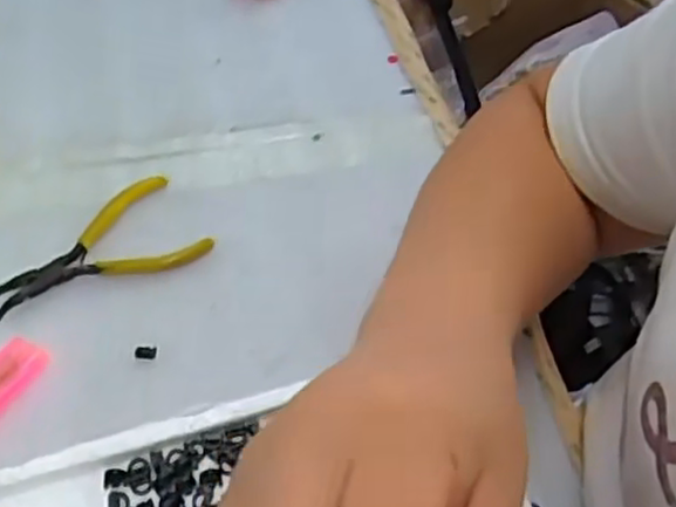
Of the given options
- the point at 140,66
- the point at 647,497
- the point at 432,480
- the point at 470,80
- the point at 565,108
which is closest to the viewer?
the point at 432,480

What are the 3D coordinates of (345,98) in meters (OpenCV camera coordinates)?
(0.005, -0.100, 0.540)

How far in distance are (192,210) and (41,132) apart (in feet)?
0.370

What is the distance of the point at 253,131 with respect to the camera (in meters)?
0.518

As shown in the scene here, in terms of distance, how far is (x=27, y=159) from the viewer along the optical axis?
19.69 inches

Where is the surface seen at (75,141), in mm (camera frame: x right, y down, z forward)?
(-159, -68, 506)

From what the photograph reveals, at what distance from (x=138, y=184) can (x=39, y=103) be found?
0.305 ft

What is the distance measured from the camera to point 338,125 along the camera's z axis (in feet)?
1.719

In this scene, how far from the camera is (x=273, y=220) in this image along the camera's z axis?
479 mm

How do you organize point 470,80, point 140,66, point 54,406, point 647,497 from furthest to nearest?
point 470,80, point 140,66, point 54,406, point 647,497

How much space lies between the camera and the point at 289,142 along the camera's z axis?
0.514 meters

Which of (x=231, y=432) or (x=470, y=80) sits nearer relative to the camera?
(x=231, y=432)

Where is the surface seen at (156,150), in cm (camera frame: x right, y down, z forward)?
(-11.1, -6.3, 51.0)

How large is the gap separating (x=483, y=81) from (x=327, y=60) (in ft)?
1.966

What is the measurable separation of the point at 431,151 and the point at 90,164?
20.7cm

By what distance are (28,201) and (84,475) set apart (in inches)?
7.30

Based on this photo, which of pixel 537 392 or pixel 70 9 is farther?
pixel 70 9

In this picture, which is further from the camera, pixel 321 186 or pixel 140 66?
pixel 140 66

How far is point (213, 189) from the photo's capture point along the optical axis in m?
0.489

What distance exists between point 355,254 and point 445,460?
0.911 feet

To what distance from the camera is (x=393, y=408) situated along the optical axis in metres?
0.199

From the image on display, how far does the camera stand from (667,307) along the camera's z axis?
28.4 centimetres

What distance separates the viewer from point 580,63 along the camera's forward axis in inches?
14.33
